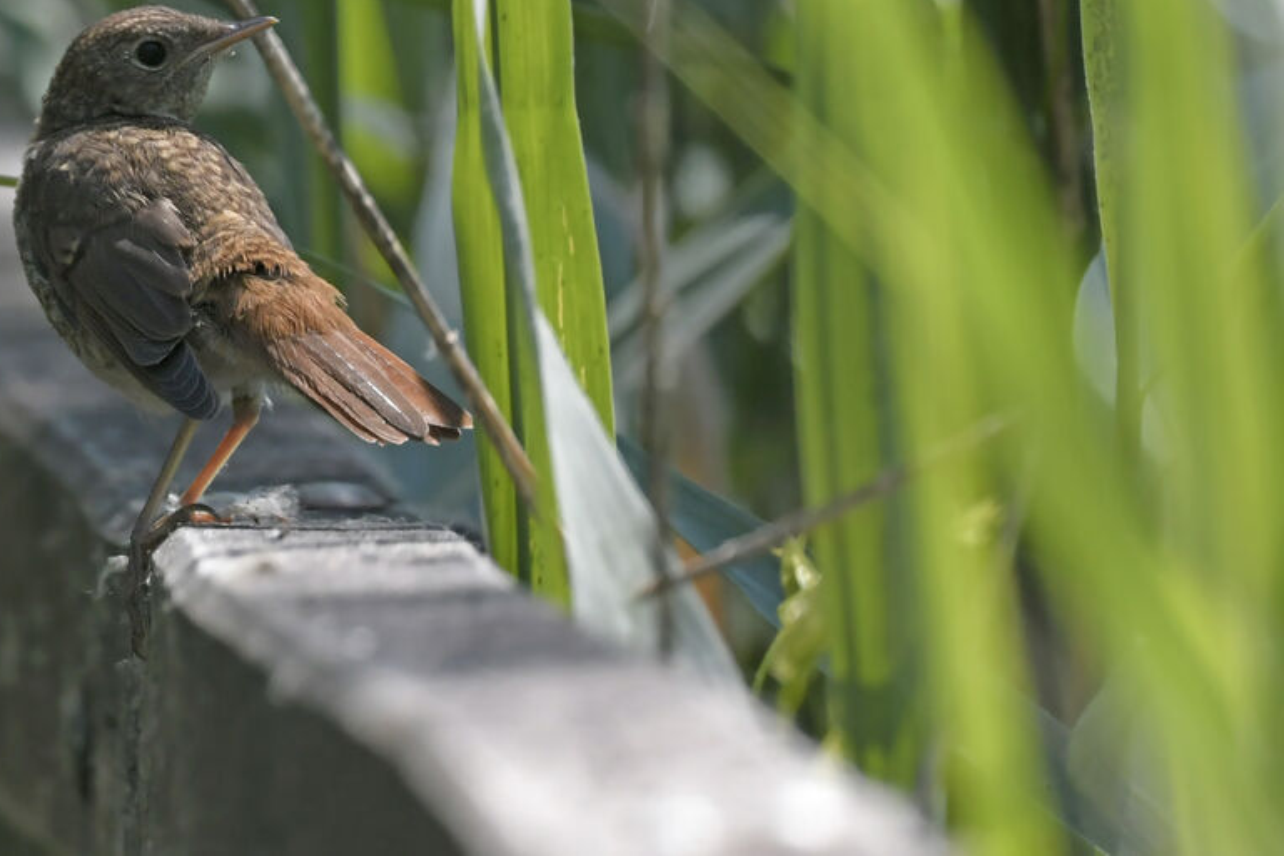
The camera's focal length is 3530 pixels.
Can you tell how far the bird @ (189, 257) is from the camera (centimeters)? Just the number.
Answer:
82.2
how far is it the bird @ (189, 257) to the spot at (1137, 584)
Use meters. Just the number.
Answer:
0.356
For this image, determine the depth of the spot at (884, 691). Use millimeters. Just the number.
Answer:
622
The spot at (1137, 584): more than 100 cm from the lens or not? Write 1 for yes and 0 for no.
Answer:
0
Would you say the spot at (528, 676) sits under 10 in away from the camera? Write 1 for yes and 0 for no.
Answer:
0
